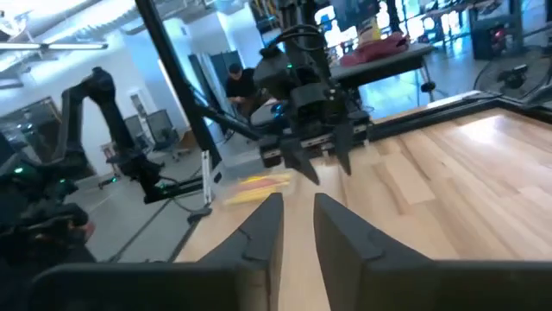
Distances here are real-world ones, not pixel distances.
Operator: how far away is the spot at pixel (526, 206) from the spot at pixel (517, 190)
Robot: About 0.038 m
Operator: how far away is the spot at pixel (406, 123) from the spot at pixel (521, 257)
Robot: About 0.462 m
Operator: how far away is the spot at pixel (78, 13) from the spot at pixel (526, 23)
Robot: About 6.327 m
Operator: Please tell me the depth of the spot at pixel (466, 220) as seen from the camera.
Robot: About 0.367 m
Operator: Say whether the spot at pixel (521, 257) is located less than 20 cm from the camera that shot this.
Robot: No
